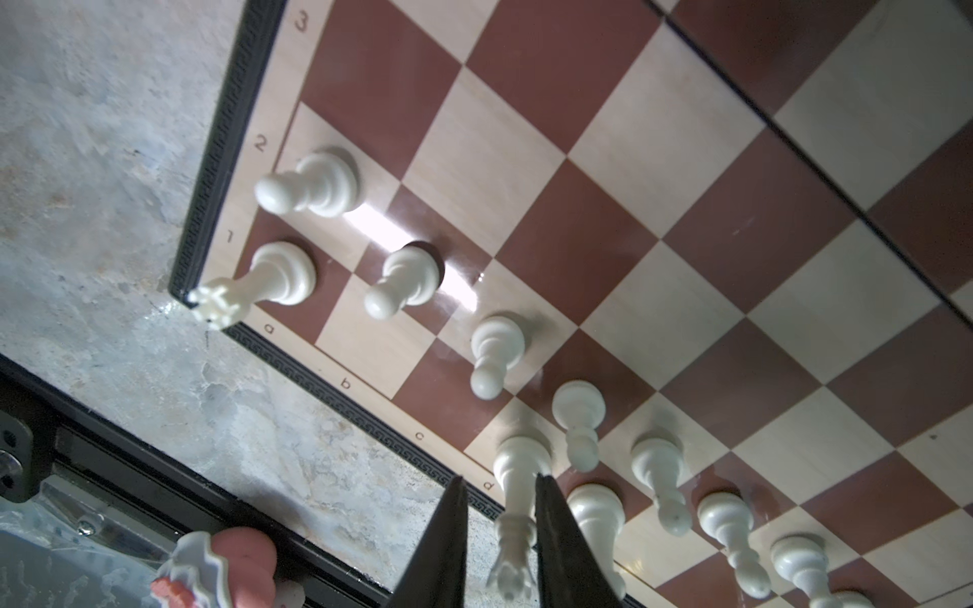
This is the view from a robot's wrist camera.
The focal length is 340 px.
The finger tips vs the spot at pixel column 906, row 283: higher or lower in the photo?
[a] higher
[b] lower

b

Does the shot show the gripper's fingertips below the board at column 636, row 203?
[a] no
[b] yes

b

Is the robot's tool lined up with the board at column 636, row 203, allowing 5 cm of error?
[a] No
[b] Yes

a

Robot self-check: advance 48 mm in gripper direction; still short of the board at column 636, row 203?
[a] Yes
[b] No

b

